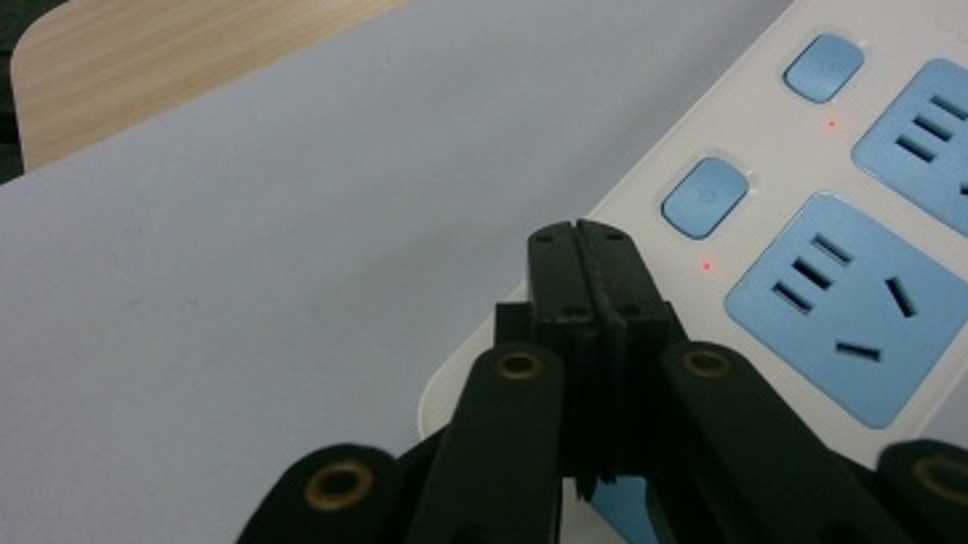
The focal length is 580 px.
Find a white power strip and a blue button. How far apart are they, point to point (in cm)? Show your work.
White power strip: at (884, 220), depth ≈ 11.2 cm
Blue button: at (702, 196), depth ≈ 11.8 cm
Offset across the image ≈ 3.4 cm
Depth offset = 11.8 − 11.2 = 0.6 cm
Total distance = √(offset across the image² + depth offset²) = √(3.4² + 0.6²) = 3.5 cm
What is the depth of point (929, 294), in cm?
10.6
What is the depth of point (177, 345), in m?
0.150
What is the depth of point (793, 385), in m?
0.102
